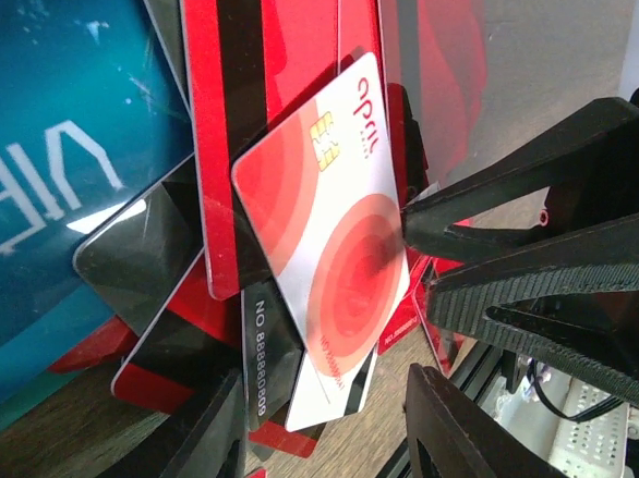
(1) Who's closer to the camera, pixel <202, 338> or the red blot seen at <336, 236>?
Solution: Pixel <202, 338> sits closer.
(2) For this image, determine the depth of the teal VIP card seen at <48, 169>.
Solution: I'd say 5.8 centimeters.
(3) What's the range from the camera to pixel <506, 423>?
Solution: Around 36.1 centimeters.
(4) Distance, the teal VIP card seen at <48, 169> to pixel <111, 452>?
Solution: They're about 5.6 centimeters apart.
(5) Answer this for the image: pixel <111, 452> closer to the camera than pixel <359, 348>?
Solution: yes
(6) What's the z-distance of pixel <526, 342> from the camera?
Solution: Close to 11.9 centimeters.
